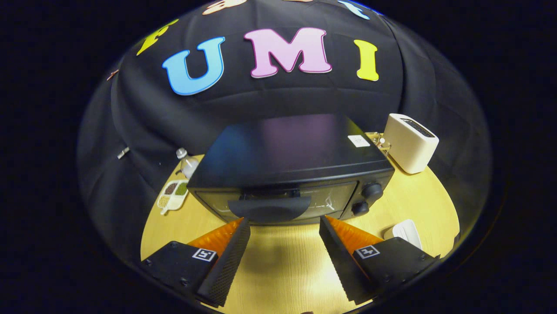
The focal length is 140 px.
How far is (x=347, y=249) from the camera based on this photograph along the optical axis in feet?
0.246

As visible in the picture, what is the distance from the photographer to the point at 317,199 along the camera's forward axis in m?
0.197

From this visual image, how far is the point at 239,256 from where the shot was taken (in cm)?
9.4

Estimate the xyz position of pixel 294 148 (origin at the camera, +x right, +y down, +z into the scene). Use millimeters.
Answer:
(18, -25, 223)

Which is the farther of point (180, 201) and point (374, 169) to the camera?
point (180, 201)

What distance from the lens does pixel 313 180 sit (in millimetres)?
169

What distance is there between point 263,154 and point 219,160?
7.7cm

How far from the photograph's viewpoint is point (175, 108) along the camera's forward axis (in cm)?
54.3

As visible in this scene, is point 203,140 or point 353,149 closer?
point 353,149

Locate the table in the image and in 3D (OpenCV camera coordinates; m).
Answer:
(278, 261), at (-0.008, 0.241, 0.232)

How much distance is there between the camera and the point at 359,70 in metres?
0.509

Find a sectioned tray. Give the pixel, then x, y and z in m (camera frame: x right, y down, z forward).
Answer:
[172, 195], at (-0.400, 0.137, 0.394)

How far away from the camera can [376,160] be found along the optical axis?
178 mm

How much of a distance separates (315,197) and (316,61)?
0.671 m

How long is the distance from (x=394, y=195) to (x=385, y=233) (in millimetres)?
143

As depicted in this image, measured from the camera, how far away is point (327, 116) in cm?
31.7

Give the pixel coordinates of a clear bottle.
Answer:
(187,163)

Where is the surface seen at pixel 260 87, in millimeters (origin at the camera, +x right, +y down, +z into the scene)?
(-102, -397, 565)

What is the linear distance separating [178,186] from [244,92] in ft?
1.782

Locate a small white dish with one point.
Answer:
[407,232]

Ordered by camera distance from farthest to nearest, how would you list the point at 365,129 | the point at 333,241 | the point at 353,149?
the point at 365,129 > the point at 353,149 > the point at 333,241
